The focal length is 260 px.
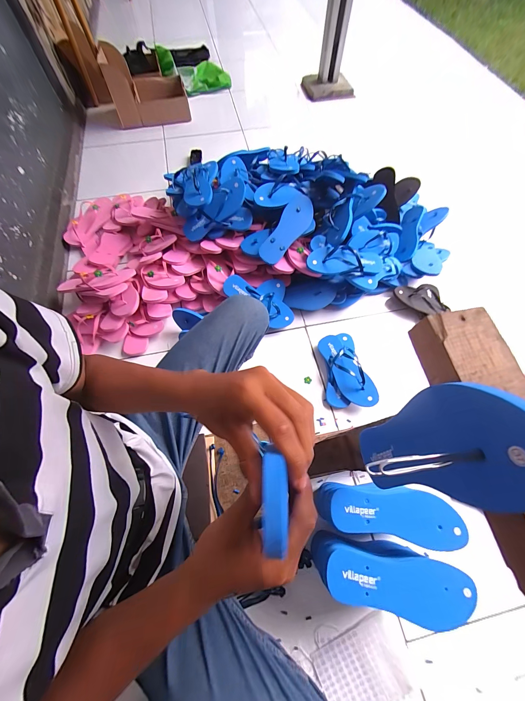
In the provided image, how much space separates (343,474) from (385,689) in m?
0.39

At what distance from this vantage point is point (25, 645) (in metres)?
0.18

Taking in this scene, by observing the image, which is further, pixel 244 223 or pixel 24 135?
pixel 24 135

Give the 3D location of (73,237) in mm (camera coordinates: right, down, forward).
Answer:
(-680, -408, 950)

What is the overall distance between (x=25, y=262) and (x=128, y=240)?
323 mm

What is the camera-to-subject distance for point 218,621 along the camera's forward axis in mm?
371

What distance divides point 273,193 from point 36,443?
2.745ft

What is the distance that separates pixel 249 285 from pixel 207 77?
4.369 ft

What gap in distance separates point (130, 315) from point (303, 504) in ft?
2.47

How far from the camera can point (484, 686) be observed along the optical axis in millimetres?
533

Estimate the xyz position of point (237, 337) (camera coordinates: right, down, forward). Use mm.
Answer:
(-46, -25, 495)

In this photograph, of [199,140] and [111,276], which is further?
[199,140]

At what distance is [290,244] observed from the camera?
0.82m

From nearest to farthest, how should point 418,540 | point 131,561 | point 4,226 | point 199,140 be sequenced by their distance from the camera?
1. point 131,561
2. point 418,540
3. point 4,226
4. point 199,140

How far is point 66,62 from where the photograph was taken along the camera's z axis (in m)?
1.20

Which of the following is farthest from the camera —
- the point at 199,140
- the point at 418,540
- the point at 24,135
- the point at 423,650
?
the point at 199,140

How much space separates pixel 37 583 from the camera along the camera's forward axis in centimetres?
18.7

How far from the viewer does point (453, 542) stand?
1.530 ft

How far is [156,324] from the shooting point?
32.26 inches

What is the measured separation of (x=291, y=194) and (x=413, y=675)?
1182 millimetres

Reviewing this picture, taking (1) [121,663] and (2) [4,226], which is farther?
(2) [4,226]

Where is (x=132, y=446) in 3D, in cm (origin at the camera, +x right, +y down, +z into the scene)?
(-20.9, 15.4, 42.4)

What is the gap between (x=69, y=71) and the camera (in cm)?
125.1
